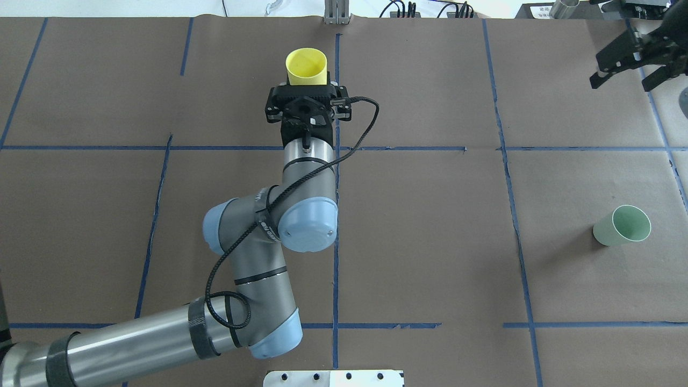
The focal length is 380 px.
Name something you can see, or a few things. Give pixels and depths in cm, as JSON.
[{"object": "aluminium frame post", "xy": [336, 12], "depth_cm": 99.3}, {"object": "small metal cup", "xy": [561, 9], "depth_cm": 107.4}]
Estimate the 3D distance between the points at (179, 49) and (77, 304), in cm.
65.8
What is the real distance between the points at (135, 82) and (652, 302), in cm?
129.5
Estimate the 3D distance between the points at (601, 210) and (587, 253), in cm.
11.0
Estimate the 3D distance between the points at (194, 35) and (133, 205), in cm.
48.4
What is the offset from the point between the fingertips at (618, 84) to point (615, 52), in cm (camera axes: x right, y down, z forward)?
-6.2, -2.0, -7.9
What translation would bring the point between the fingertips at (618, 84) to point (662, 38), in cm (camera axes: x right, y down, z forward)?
-2.1, -2.8, -10.6
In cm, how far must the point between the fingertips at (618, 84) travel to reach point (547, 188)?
32.0
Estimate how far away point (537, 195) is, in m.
0.858
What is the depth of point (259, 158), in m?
0.889
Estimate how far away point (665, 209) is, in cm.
85.2
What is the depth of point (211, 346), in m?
0.492
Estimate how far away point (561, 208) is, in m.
0.851
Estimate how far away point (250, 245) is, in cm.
51.0
